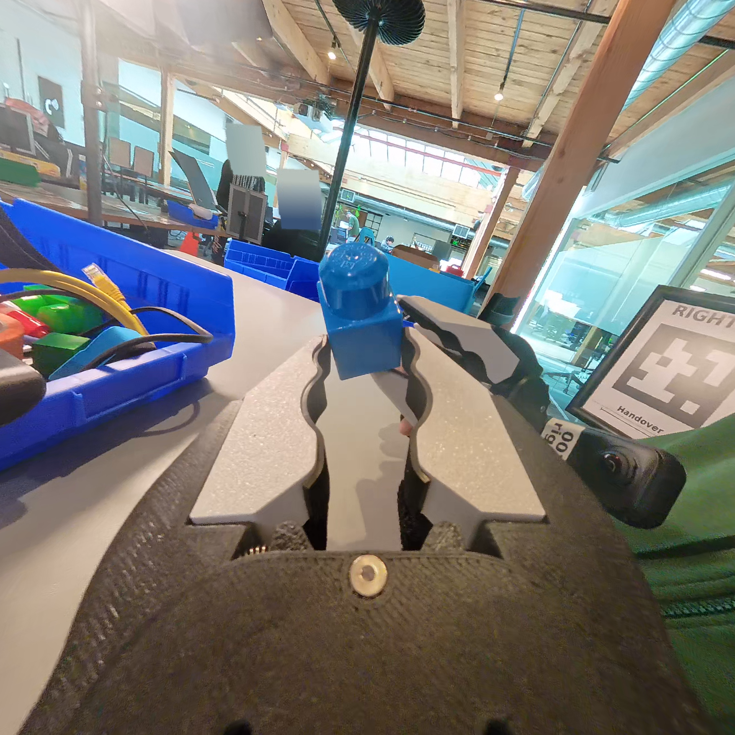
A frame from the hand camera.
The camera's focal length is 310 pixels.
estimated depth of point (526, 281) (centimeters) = 158.9
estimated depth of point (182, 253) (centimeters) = 76.8
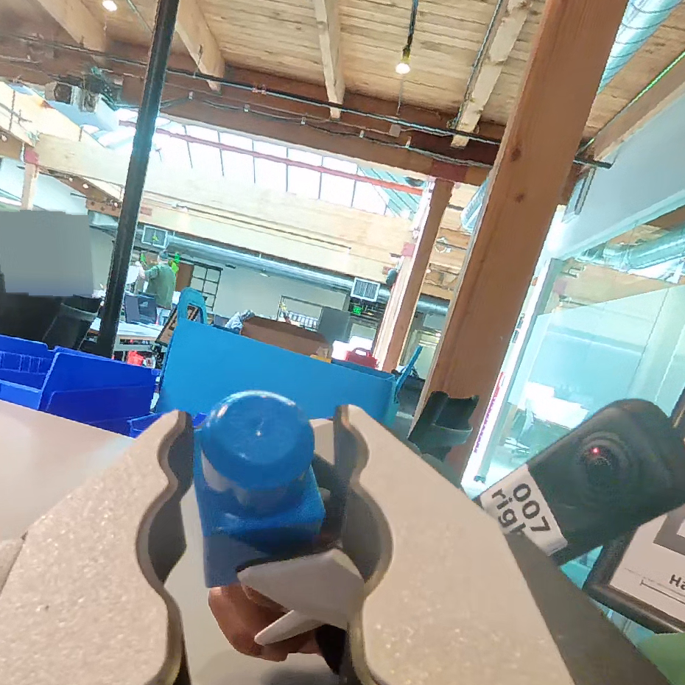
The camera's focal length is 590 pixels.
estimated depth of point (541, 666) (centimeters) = 6.9
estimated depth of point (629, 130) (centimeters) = 529.3
